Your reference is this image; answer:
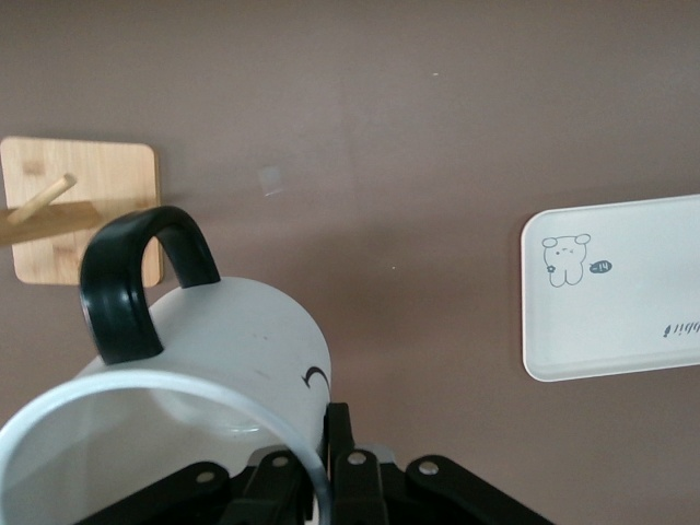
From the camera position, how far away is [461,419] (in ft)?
1.807

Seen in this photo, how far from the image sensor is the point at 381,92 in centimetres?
46.4

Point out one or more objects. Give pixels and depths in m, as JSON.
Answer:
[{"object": "white cup", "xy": [207, 372], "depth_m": 0.107}]

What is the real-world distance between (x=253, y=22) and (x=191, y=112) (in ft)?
0.376

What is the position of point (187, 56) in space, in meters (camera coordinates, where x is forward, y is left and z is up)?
(0.448, 0.177, 0.224)

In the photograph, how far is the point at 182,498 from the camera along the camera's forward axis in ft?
0.328

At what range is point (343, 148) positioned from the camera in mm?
474

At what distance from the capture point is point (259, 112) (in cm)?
46.2

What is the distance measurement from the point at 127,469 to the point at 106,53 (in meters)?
0.451

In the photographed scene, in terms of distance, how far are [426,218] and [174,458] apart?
379 mm

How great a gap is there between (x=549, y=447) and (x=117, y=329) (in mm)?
609

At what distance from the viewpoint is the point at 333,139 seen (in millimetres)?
472

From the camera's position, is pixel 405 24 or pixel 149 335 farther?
pixel 405 24

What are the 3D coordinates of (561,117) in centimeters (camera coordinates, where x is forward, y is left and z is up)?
(47.9, -23.7, 17.0)

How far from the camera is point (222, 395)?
0.345ft

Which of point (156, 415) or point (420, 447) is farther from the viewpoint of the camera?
point (420, 447)

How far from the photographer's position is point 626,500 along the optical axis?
59.0 centimetres

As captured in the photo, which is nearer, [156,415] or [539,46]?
[156,415]
